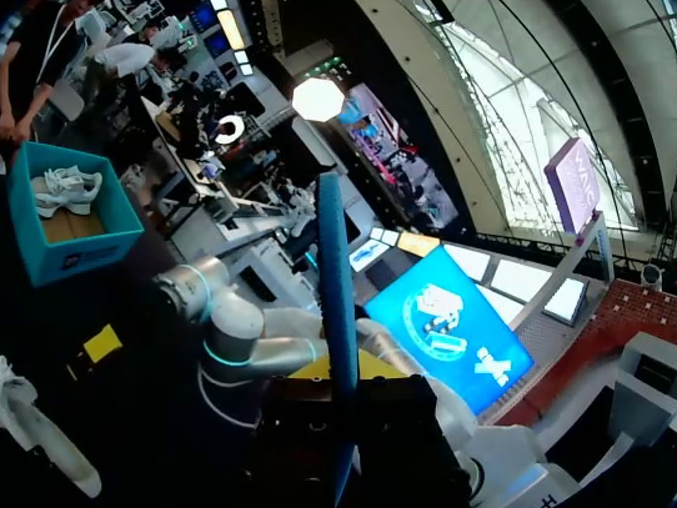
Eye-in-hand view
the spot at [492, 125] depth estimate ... 4.23 metres
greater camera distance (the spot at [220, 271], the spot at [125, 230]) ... the spot at [125, 230]
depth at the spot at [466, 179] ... 5.32 metres
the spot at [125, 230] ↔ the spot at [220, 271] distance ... 0.42 metres
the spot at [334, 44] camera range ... 4.96 metres
